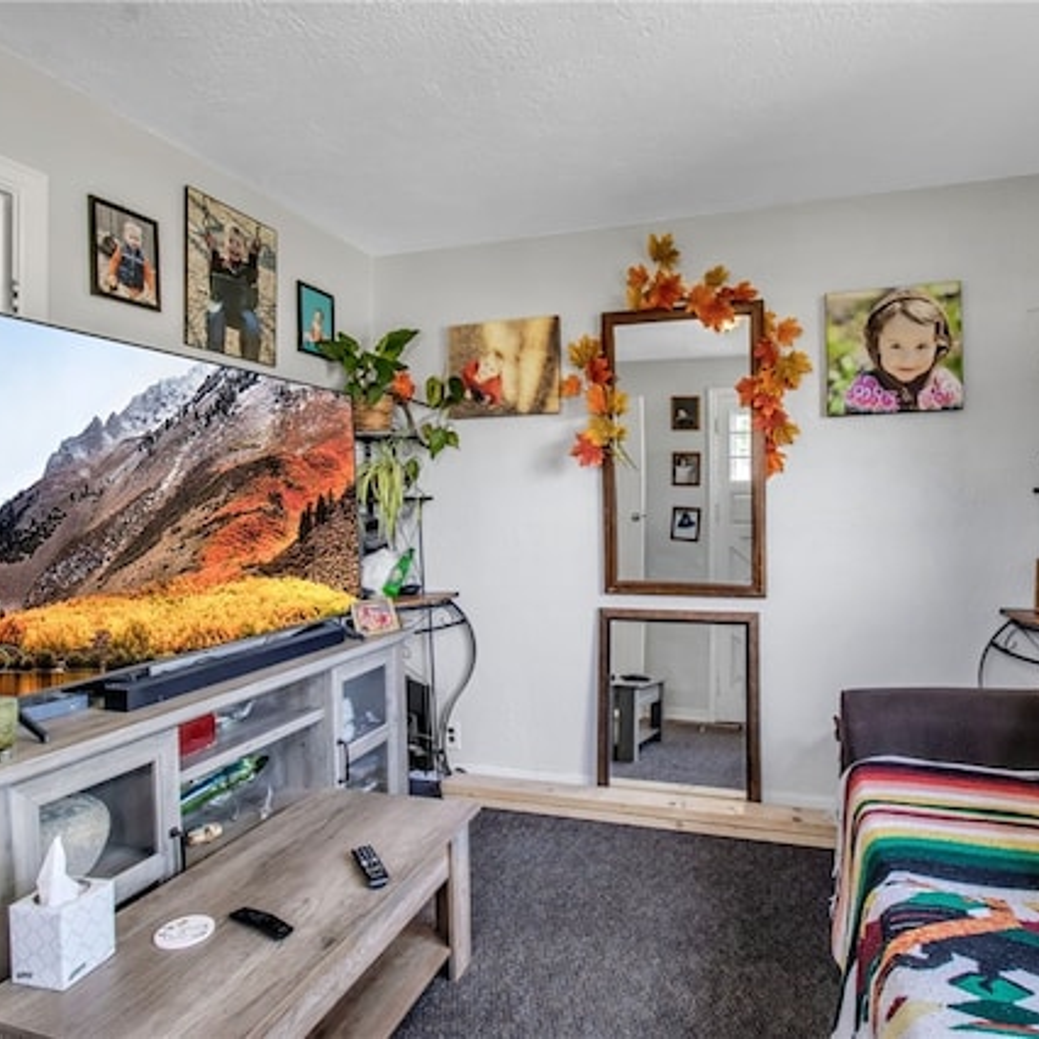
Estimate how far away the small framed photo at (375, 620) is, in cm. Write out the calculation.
Edge pixels: (351, 618), (399, 618)
Real span parallel to the image plane ≈ 16.6 cm
Span in the image = 399 - 351 = 48 px
Focal length ≈ 690 px
Distance = focal length * real span / span in the image = 690 * 16.6 / 48 = 238.6 cm
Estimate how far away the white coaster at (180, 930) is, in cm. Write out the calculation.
Edge pixels: (153, 942), (216, 923)
Real span parallel to the image plane ≈ 11.9 cm
Span in the image = sqrt((216 - 153)^2 + (942 - 923)^2) = 66 px
Distance = focal length * real span / span in the image = 690 * 11.9 / 66 = 124.4 cm
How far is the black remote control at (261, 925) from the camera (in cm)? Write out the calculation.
Edge pixels: (235, 909), (290, 935)
Real span parallel to the image plane ≈ 11.2 cm
Span in the image = sqrt((290 - 235)^2 + (935 - 909)^2) = 61 px
Distance = focal length * real span / span in the image = 690 * 11.2 / 61 = 126.7 cm
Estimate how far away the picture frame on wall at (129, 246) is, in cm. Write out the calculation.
Edge pixels: (88, 196), (159, 311)
Real span parallel to the image plane ≈ 39.0 cm
Span in the image = sqrt((159 - 88)^2 + (311 - 196)^2) = 135 px
Distance = focal length * real span / span in the image = 690 * 39.0 / 135 = 199.3 cm
